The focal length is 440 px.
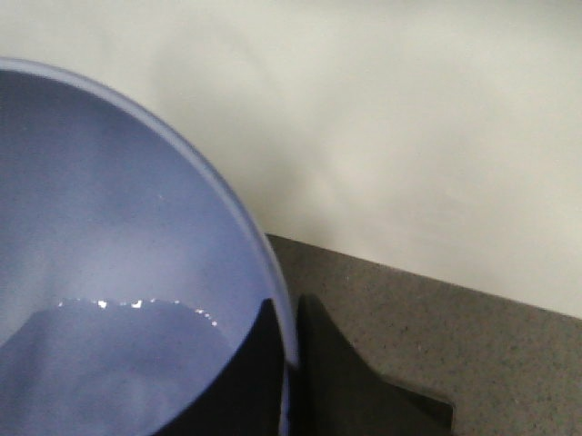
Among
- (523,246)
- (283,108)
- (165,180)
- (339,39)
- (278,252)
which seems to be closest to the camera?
(165,180)

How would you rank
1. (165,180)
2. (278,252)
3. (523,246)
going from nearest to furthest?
(165,180) < (523,246) < (278,252)

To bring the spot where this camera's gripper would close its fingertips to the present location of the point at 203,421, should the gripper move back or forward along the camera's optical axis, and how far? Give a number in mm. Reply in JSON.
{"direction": "back", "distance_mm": 53}

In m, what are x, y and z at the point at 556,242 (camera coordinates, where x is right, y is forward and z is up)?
(0.211, 0.361, -0.028)

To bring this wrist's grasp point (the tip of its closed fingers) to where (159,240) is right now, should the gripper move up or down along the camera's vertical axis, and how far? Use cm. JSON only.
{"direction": "up", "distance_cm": 2.0}

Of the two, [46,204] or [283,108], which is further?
[283,108]

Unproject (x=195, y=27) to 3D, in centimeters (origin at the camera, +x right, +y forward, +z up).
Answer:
(-6.8, 31.0, 12.5)

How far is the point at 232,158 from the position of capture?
386mm

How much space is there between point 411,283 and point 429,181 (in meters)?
0.11

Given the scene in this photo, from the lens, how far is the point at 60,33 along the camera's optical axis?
0.34 meters

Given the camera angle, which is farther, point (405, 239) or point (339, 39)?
point (405, 239)

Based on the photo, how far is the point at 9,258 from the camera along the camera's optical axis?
16.1cm

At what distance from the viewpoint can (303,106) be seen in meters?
0.33

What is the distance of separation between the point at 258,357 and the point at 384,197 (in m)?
0.30

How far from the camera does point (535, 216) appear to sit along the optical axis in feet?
1.14

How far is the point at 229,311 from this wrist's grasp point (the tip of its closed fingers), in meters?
0.04

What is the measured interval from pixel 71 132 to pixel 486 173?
285mm

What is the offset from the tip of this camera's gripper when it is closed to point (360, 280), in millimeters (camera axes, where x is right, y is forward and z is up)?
(61, 301, -35)

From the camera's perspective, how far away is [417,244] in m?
0.40

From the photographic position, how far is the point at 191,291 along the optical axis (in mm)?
163

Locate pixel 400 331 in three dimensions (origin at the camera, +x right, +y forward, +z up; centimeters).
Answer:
(9.0, 38.0, -10.5)

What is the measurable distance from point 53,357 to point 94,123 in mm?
89

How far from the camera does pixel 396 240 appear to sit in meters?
0.41

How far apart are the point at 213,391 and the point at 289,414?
33mm

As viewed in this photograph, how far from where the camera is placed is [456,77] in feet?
0.95

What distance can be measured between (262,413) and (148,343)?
0.11m
